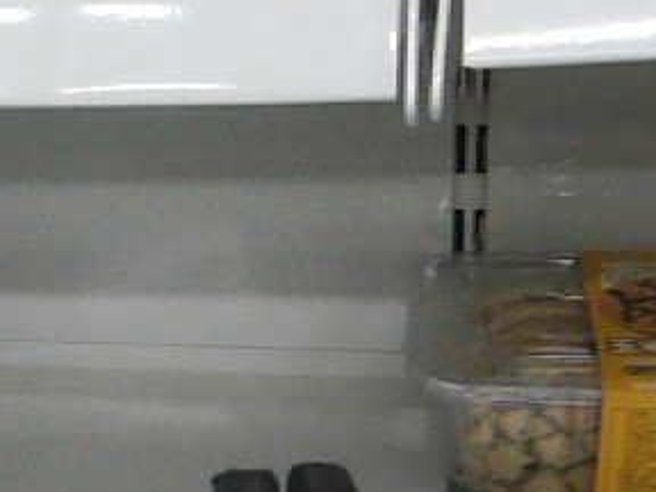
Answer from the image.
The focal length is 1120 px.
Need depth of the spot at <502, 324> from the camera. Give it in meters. About 0.546 m
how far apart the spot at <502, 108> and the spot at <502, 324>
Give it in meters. About 0.128 m
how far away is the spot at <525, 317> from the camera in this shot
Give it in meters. About 0.551 m
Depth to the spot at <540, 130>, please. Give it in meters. About 0.609 m
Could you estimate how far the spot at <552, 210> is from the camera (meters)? About 0.625 m
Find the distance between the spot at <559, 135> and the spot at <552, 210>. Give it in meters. About 0.043 m
